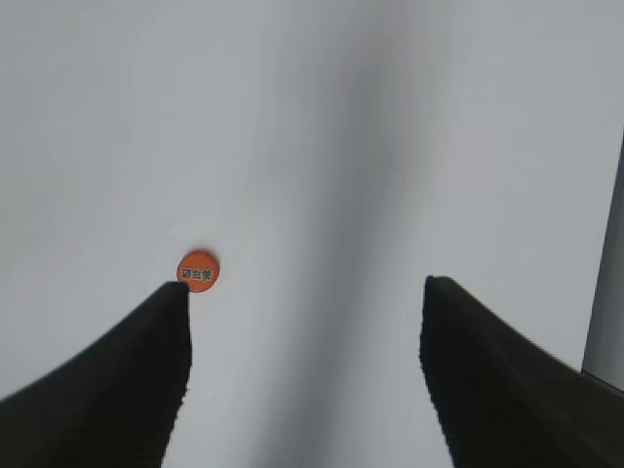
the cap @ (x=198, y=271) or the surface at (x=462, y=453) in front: surface at (x=462, y=453)
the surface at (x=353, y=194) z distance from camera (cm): 36
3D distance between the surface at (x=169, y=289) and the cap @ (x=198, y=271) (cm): 25
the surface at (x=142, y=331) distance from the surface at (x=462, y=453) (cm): 7
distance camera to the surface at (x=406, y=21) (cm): 36
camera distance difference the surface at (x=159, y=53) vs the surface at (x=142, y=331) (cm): 26
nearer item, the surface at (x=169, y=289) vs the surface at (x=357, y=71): surface at (x=169, y=289)
